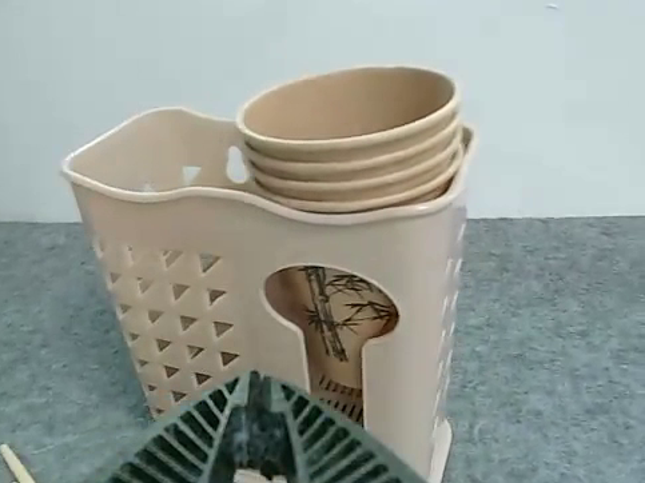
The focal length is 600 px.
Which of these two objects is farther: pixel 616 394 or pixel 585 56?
pixel 585 56

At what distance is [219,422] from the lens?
0.11 meters

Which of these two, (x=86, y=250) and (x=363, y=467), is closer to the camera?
(x=363, y=467)

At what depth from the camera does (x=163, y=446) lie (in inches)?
3.99

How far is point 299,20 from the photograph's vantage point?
426mm

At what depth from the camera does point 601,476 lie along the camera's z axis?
0.27 meters

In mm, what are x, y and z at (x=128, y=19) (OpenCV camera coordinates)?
(-139, -159, 437)

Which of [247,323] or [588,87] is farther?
[588,87]

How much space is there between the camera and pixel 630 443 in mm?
289

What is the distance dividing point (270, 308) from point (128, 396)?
0.537 feet

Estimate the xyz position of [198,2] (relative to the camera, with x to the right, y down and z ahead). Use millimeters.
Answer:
(-86, -166, 426)

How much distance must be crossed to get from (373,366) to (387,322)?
0.02 meters

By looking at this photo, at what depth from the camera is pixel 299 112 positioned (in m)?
0.23

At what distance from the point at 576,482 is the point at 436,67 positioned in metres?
0.28

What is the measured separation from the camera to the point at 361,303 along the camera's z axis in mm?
205

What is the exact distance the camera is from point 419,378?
0.709 feet

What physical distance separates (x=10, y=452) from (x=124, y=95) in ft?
0.91

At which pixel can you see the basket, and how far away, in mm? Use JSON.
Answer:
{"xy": [194, 303], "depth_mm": 228}
